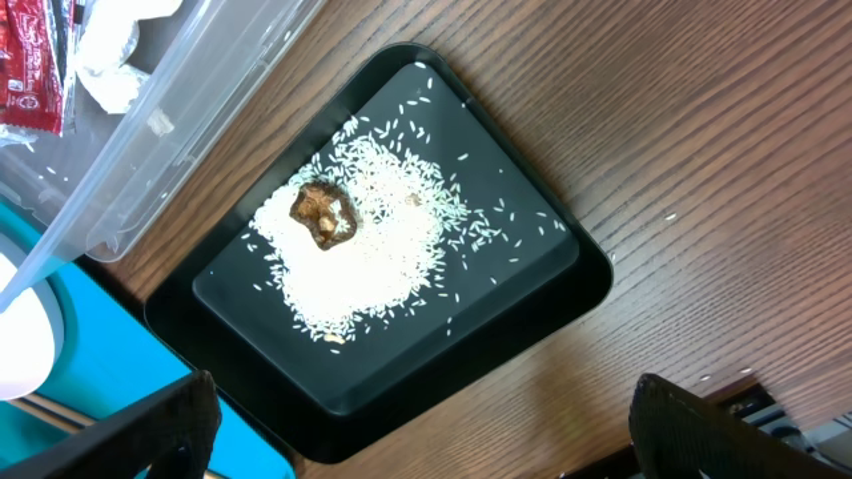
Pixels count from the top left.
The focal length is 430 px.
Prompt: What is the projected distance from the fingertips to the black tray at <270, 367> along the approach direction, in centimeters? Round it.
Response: 20

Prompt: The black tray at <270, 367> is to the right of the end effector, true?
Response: No.

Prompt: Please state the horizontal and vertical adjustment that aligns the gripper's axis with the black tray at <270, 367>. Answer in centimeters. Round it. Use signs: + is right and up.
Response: (-12, -17)

